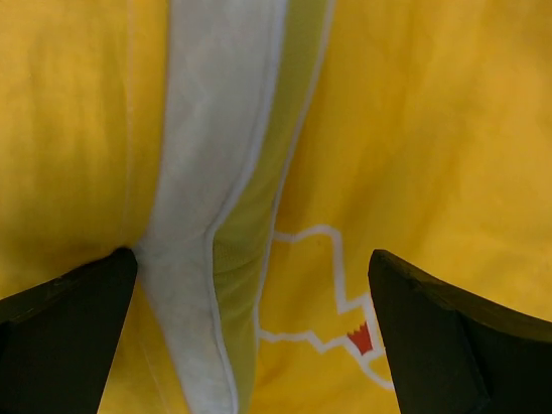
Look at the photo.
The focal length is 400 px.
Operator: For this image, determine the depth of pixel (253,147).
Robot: Depth: 11.2 centimetres.
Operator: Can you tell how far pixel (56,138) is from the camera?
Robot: About 10.7 centimetres.
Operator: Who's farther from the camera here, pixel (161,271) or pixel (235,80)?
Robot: Pixel (161,271), by depth.
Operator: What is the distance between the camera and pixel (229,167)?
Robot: 11.3 centimetres.
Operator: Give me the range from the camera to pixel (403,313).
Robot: Close to 11.3 centimetres.
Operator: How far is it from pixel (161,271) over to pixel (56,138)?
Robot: Best guess: 5.0 centimetres.
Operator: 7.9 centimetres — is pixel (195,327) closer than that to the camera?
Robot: no
